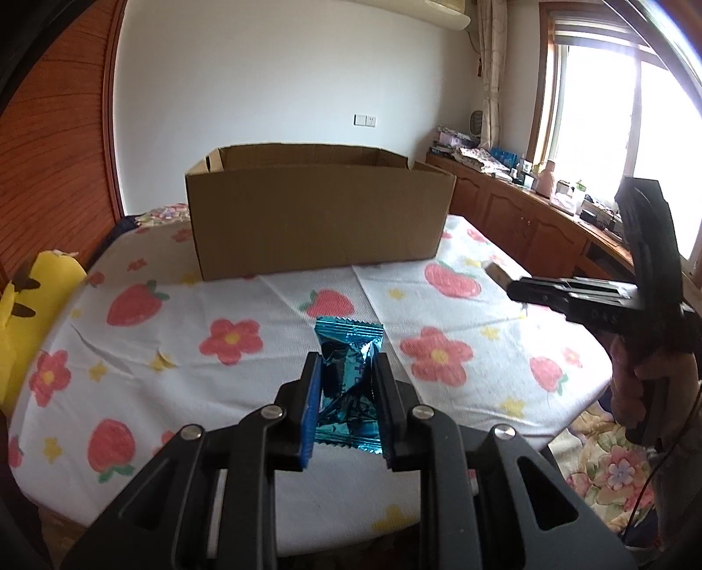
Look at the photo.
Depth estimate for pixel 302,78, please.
55.8 inches

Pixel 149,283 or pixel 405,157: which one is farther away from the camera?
pixel 405,157

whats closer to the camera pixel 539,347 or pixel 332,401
pixel 332,401

